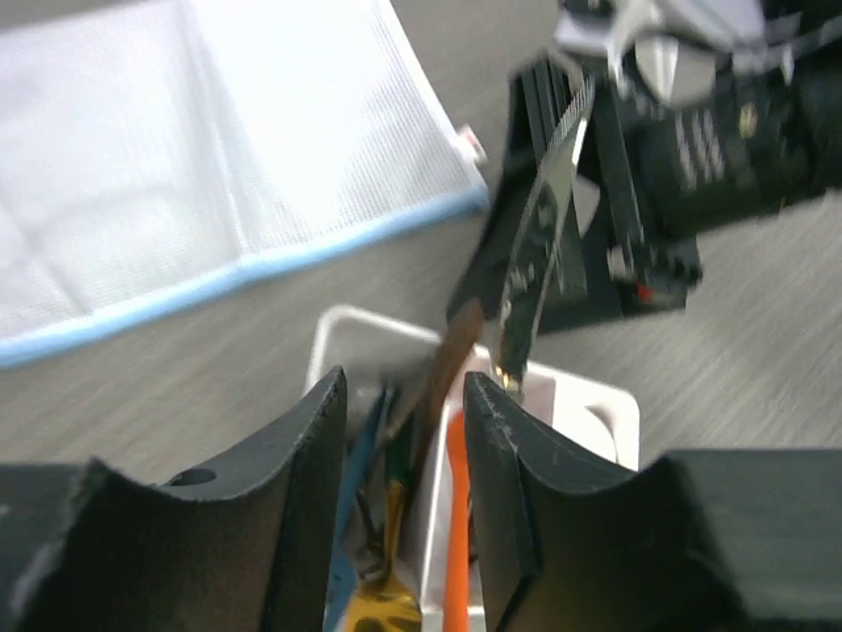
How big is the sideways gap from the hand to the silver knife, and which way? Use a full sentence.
The lateral shift required before the jaws line up with the silver knife is 48 mm right.

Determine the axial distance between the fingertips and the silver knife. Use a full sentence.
The axial distance from the jaws to the silver knife is 67 mm.

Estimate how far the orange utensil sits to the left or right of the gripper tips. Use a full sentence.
In the left-right direction, the orange utensil is displaced from the claw by 17 mm right.

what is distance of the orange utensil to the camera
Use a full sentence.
The camera sees the orange utensil at a depth of 182 mm.

